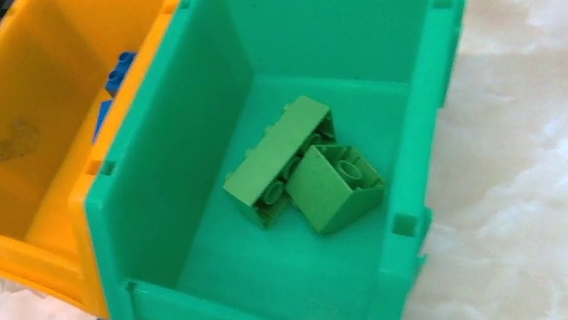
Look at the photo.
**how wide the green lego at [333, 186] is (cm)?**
About 4.2 cm

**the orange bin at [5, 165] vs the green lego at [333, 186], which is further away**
The orange bin

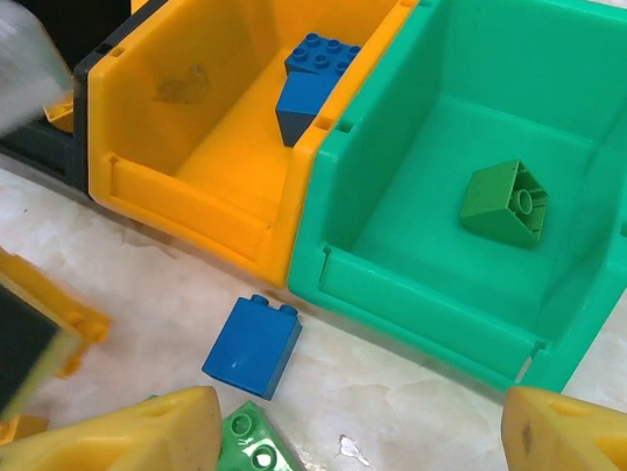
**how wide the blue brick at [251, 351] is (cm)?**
About 3.4 cm

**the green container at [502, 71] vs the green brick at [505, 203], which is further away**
The green container

